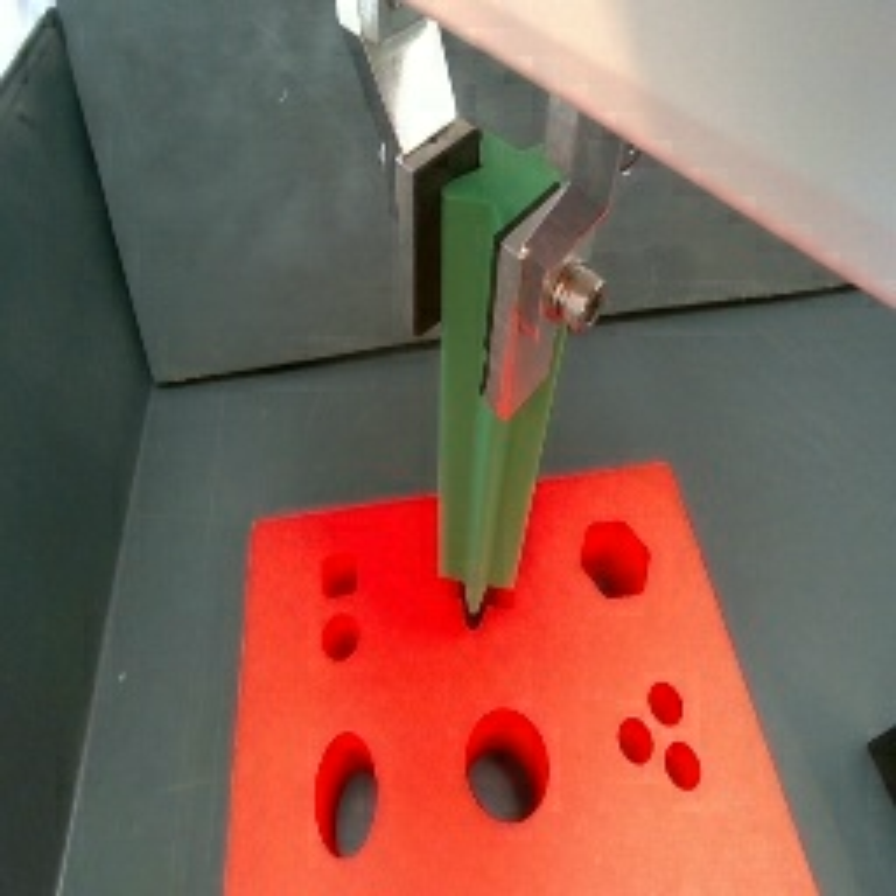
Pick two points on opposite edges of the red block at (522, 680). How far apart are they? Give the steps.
Physical size: about 22.8 cm
Edge pixels: (243, 680), (743, 680)
Apparent size = 743 - 243 = 500 px
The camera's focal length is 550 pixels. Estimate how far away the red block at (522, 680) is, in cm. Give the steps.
Distance = focal length * physical size / apparent size = 550 * 22.8 / 500 = 25.1 cm
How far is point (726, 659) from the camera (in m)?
0.251
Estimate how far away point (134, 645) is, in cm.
31.3
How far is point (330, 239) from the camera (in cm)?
39.5
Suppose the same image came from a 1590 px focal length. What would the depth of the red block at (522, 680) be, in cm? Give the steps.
Distance = focal length * physical size / apparent size = 1590 * 22.8 / 500 = 72.5 cm
